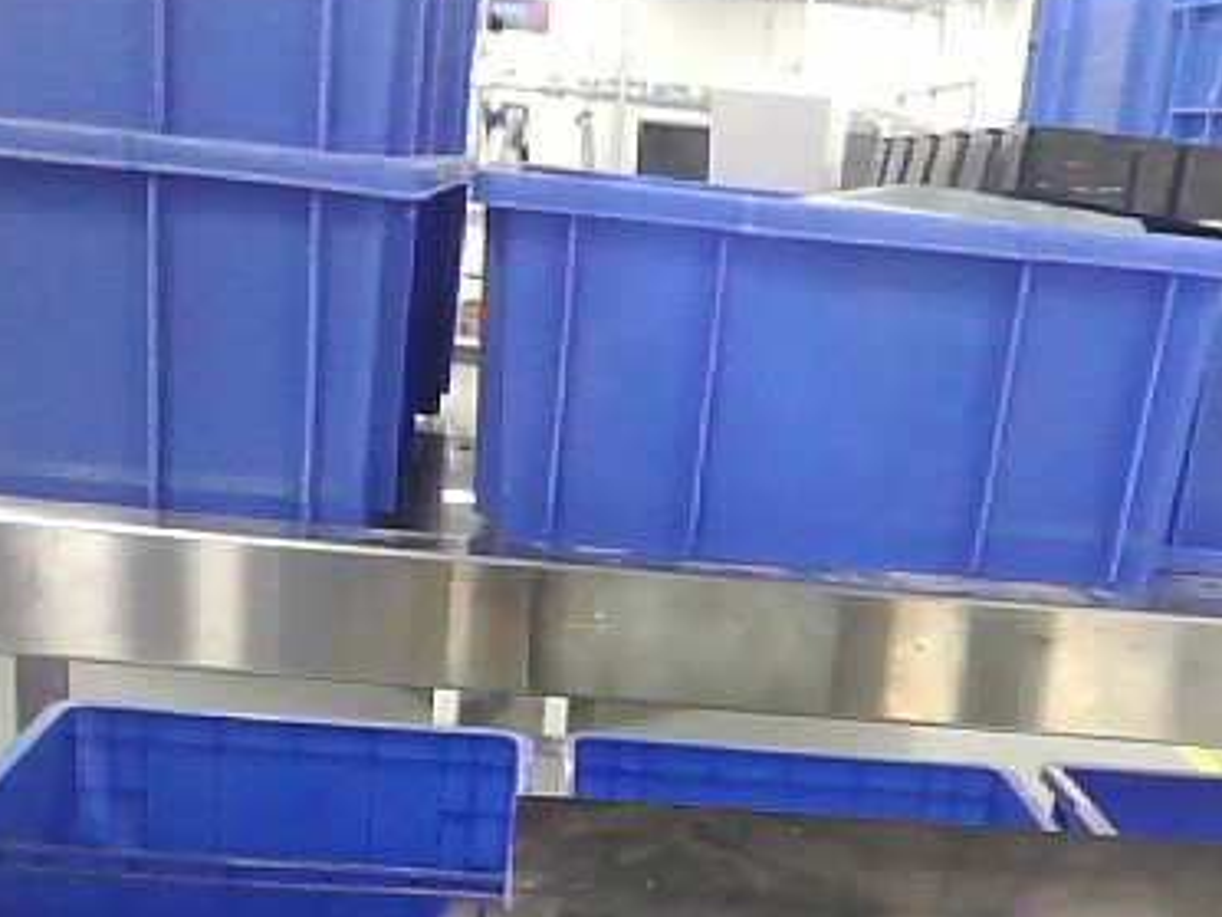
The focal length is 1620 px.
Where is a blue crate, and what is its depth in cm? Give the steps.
Pixel: (730, 376)
Opposite edges: (484, 351), (1190, 423)
Apparent size = sqrt((1190 - 484)**2 + (423 - 351)**2) = 710 px
Real size ~ 31.9 cm
Distance = focal length * real size / apparent size = 1620 * 31.9 / 710 = 72.8 cm
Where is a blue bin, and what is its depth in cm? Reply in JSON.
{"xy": [126, 790], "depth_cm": 152.2}
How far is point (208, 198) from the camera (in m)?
0.674
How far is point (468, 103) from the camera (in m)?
0.846
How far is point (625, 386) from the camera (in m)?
0.718
